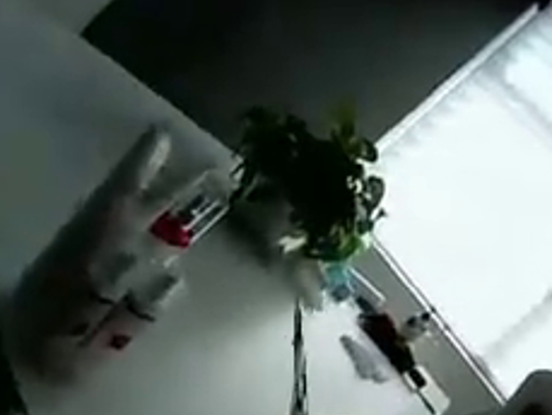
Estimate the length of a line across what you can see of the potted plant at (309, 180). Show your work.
True size ~ 28.8 cm
Endpoints: (306, 256), (312, 130)
Apparent size = sqrt((312 - 306)**2 + (256 - 130)**2) = 126 px
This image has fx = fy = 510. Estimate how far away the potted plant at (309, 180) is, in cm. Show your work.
Depth = focal length * true size / apparent size = 510 * 28.8 / 126 = 116.6 cm
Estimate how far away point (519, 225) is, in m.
2.368
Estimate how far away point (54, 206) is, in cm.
49.9
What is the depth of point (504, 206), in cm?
242.6
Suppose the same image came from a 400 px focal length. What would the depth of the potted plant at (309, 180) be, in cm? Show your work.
Depth = focal length * true size / apparent size = 400 * 28.8 / 126 = 91.4 cm
